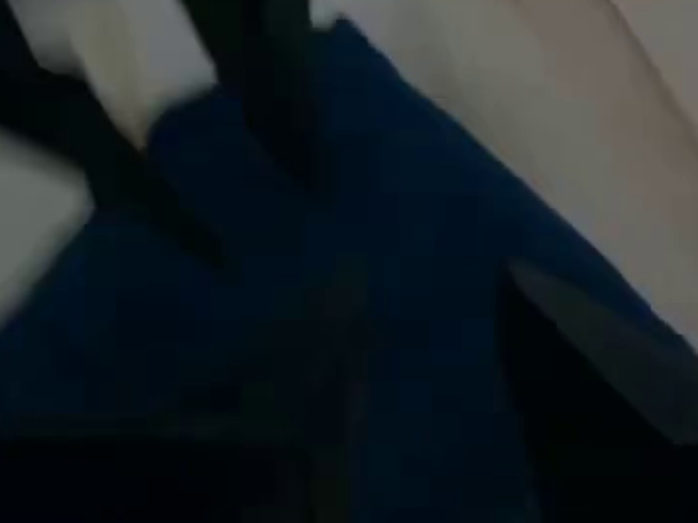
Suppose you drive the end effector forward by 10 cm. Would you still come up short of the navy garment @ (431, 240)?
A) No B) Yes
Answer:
A) No
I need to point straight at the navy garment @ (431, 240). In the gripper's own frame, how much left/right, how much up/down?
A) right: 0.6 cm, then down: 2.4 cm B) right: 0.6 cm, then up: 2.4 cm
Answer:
A) right: 0.6 cm, then down: 2.4 cm
